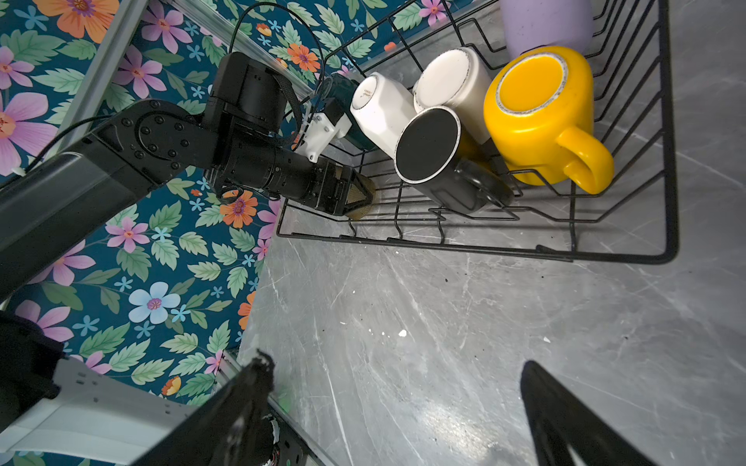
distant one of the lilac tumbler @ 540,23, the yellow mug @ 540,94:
lilac tumbler
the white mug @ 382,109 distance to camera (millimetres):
320
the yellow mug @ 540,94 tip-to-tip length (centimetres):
11.4
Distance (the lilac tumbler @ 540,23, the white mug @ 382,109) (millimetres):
177
